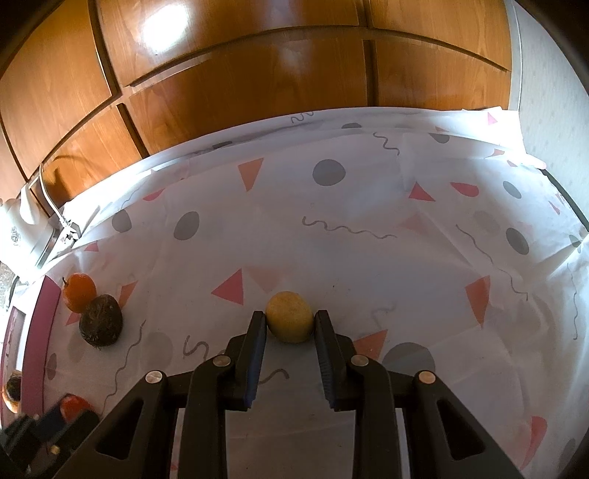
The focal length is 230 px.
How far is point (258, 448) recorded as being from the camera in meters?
0.082

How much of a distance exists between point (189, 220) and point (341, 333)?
0.542ft

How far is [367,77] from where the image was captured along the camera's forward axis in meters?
0.251

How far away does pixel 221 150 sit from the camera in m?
0.280

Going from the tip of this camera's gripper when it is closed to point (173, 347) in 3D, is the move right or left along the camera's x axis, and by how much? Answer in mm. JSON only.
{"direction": "left", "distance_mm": 77}

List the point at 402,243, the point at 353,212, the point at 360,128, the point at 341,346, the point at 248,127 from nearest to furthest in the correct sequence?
1. the point at 341,346
2. the point at 402,243
3. the point at 353,212
4. the point at 360,128
5. the point at 248,127

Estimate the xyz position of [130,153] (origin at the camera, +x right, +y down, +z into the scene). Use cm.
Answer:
(-28.1, -18.3, 29.6)

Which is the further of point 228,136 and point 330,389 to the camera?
point 228,136

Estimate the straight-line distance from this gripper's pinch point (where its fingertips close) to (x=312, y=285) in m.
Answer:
0.026

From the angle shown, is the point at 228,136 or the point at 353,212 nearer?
the point at 353,212

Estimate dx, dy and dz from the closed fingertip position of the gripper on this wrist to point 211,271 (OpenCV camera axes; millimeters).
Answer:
(-59, -26, 32)

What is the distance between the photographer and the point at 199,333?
13.0 centimetres

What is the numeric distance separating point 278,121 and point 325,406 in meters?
0.332

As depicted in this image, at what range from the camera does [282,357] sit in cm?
11.5

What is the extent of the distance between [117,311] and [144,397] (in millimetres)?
120

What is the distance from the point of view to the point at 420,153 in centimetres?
18.2

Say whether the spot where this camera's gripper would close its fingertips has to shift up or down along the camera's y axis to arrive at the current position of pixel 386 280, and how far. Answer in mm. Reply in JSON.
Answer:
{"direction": "up", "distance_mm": 22}

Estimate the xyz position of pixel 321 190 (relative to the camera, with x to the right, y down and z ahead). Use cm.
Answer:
(2.7, -5.8, 19.0)

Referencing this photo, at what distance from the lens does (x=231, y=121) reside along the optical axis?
0.295 meters

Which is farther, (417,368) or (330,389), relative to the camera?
(417,368)

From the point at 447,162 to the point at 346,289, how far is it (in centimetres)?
18.8

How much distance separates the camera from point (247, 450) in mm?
82

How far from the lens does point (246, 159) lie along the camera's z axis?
0.205 metres

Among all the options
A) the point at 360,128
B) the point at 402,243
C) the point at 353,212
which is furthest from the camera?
the point at 360,128

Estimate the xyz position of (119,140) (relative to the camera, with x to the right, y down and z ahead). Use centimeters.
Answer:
(-29.5, -20.2, 27.2)

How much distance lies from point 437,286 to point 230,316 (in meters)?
0.134

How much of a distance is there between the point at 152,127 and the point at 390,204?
0.364m
